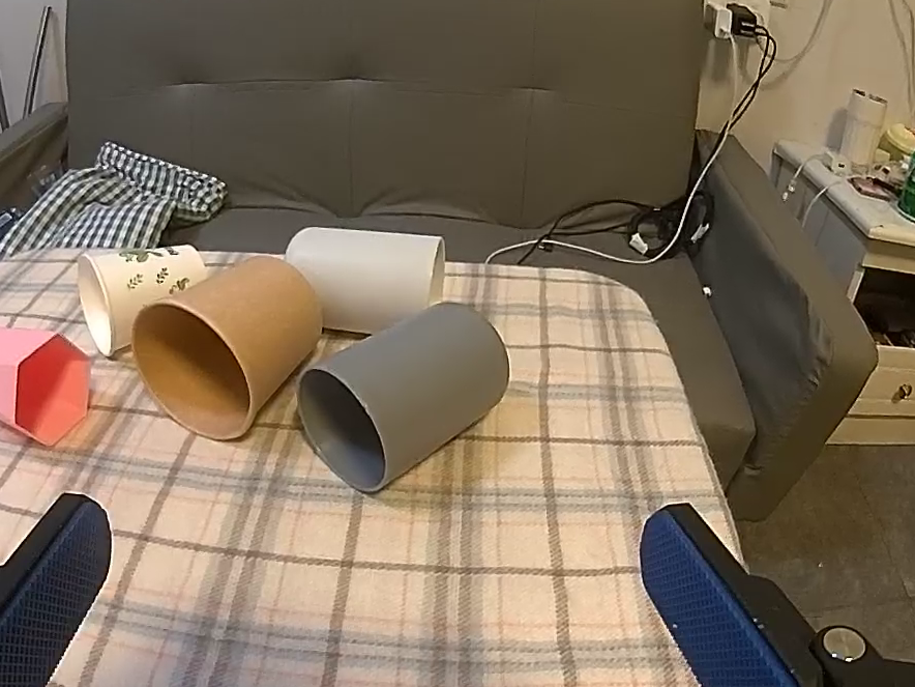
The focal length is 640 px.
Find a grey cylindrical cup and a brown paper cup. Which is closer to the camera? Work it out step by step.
Grey cylindrical cup: at (381, 405), depth ≈ 29.3 cm
Brown paper cup: at (243, 325), depth ≈ 33.1 cm
Comparison: 29.3 < 33.1
Closer to the camera: grey cylindrical cup
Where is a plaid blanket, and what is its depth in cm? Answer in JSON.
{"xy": [456, 634], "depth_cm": 25.4}
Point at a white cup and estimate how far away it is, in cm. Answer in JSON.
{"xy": [128, 279], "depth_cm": 40.0}
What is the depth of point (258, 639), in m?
0.25
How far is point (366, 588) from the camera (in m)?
0.28
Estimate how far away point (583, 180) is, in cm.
100.4
